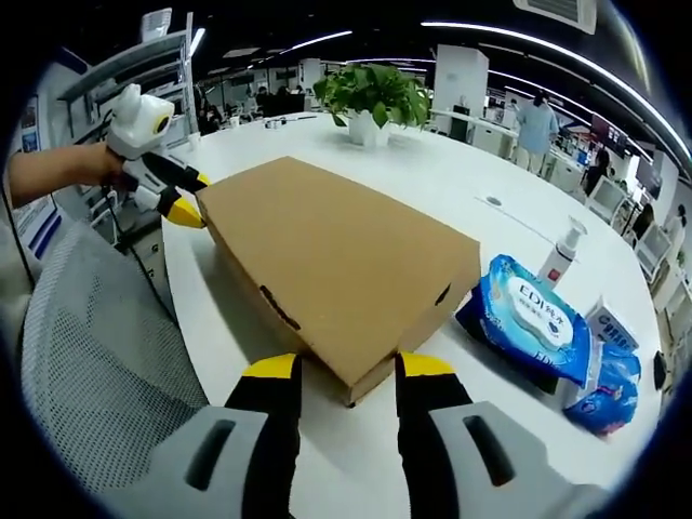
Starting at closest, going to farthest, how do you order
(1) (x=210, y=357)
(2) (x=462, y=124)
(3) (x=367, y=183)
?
(1) (x=210, y=357), (3) (x=367, y=183), (2) (x=462, y=124)

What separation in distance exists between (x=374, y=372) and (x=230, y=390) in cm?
14.3

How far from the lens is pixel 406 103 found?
0.549m

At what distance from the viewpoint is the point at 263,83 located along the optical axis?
471.7 centimetres

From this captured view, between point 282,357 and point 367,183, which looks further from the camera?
point 367,183

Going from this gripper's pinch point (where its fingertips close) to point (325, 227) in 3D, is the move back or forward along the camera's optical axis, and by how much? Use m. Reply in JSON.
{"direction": "forward", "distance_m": 0.048}

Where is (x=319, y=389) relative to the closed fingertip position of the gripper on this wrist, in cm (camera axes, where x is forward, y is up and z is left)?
(3.8, -5.7, 3.5)

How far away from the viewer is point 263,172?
27.0 cm

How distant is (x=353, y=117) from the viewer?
63.0 cm

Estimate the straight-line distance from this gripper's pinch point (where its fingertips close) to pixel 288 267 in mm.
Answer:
70

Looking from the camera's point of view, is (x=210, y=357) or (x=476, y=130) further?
(x=476, y=130)

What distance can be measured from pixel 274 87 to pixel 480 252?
693.7cm

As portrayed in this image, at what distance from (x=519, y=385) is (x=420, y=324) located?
0.163 m

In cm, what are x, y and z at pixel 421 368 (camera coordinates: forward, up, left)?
(8.9, -5.1, -3.3)

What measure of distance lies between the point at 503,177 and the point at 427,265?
67.1 cm

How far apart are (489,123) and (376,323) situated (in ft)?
12.235

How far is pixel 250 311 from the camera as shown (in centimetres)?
22.2

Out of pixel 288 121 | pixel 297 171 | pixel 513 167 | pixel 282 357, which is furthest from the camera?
pixel 288 121

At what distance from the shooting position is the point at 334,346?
102mm

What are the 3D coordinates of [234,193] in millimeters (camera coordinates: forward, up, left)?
(230, 71, 129)

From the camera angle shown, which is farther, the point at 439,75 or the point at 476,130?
the point at 439,75

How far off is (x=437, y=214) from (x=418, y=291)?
0.940 feet

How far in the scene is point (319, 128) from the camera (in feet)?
3.098

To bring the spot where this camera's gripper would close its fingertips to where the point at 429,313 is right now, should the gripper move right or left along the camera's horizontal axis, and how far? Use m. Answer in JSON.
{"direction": "right", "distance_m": 0.037}

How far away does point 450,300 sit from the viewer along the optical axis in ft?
0.472

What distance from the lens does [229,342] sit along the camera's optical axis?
0.634 ft

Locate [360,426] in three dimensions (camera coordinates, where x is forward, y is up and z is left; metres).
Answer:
(0.142, -0.135, -0.010)
